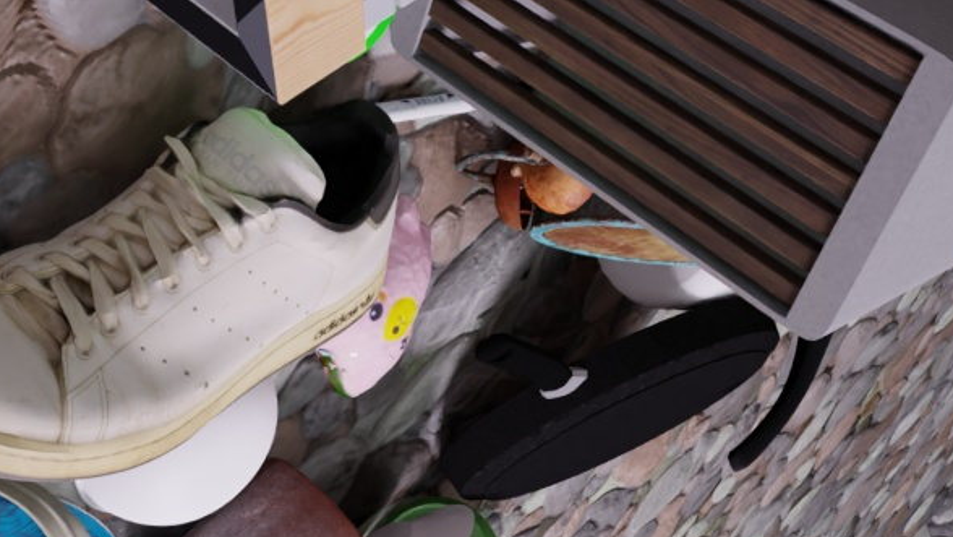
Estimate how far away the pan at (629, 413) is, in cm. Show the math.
Opposite edges: (441, 472), (773, 323)
True size ≈ 21.1 cm
Apparent size = √((773 - 441)² + (472 - 323)²) = 364 px
Focal length ≈ 1490 px
Depth = focal length · true size / apparent size = 1490 · 21.1 / 364 = 86.4 cm
